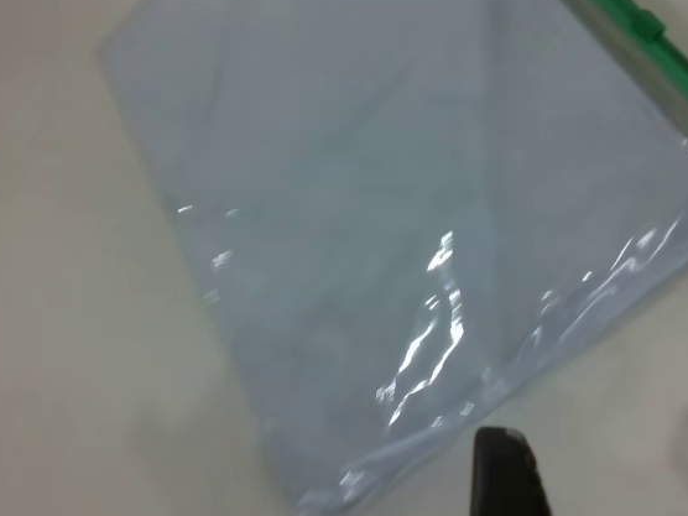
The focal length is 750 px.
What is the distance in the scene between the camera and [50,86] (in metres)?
0.478

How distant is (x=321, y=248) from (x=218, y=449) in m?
0.110

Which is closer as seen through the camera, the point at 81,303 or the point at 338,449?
the point at 338,449

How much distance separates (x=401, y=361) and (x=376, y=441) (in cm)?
3.5

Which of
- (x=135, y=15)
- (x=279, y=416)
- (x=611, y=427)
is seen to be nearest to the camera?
(x=611, y=427)

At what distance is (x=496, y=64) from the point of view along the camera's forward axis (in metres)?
0.324

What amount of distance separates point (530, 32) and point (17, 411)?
0.347 m

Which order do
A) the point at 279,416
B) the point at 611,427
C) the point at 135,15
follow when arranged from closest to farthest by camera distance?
1. the point at 611,427
2. the point at 279,416
3. the point at 135,15

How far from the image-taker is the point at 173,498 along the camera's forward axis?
372 millimetres

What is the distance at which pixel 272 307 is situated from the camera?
0.359m

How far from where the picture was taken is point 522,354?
0.294 m

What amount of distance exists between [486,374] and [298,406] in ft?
0.298

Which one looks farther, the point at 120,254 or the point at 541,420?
the point at 120,254

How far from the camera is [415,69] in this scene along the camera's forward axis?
0.344 m

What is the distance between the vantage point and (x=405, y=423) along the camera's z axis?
31.4cm

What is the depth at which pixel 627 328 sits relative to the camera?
278mm

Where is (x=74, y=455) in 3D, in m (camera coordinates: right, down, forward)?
(-0.146, 0.108, 0.412)

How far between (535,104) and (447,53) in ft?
0.164

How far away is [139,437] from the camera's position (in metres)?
0.390

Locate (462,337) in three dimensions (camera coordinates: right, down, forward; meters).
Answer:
(0.049, 0.033, 0.308)

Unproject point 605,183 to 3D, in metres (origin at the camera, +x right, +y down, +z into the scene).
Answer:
(0.101, -0.029, 0.290)

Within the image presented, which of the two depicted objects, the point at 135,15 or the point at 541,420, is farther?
the point at 135,15

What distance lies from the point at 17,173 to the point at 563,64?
341mm
